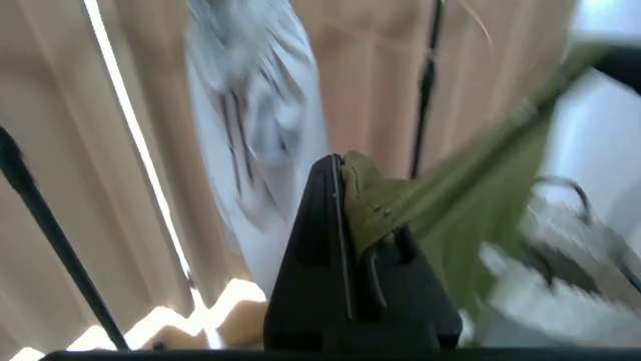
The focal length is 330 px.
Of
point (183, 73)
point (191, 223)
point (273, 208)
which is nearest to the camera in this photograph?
point (273, 208)

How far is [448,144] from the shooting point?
3.559 ft

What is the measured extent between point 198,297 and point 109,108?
0.67 metres

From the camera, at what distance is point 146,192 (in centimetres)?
81.9

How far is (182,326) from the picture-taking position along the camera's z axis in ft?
3.49

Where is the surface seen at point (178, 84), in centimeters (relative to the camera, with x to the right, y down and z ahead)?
(-31.1, -21.2, 73.3)

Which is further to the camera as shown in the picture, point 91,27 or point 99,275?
point 99,275

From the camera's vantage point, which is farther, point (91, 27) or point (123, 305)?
point (123, 305)

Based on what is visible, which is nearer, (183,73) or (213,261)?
(183,73)

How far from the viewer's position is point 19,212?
0.75 meters

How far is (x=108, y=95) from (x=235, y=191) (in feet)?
1.10

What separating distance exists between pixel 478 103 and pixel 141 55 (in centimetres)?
94.7

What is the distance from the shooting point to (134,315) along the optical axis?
100.3 cm

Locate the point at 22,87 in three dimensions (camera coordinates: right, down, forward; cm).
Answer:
(-54.2, -16.8, 59.9)

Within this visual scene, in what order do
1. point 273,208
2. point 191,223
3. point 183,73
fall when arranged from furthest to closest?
point 191,223, point 183,73, point 273,208

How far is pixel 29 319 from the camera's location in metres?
0.90

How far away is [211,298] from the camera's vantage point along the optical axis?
1.10 m

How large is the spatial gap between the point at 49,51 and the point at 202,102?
27.9 centimetres

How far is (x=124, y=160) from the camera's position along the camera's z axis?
762 mm

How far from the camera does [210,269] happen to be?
1035 millimetres

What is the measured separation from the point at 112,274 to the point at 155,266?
0.11 metres

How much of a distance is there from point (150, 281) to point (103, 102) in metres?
0.55

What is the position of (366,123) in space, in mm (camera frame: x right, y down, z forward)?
(136, -155, 915)
